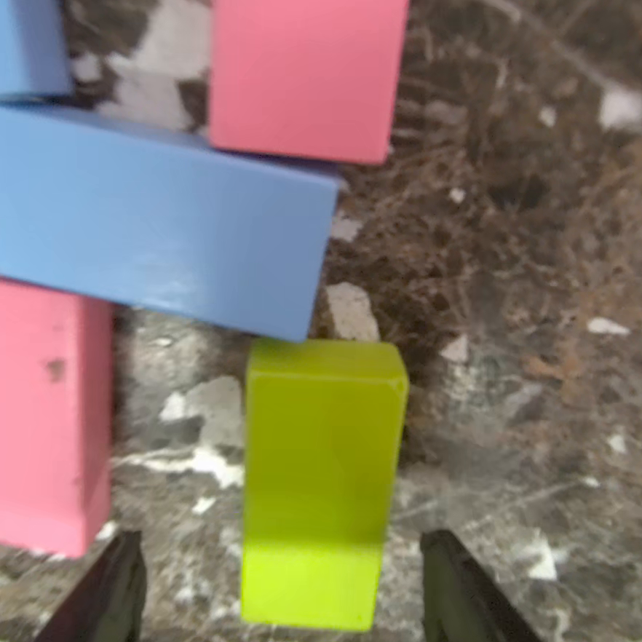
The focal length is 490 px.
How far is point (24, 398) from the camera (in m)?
0.099
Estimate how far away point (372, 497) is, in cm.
9.8
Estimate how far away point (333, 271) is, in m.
0.100
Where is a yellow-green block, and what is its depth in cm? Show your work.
Position in the image: (317, 485)
Edge pixels: (308, 628), (330, 340)
Size in the image = sqrt((330 - 308)^2 + (628 - 340)^2) = 289 px
Real size ≈ 6.2 cm
Depth = focal length * real size / size in the image = 490 * 6.2 / 289 = 10.5 cm
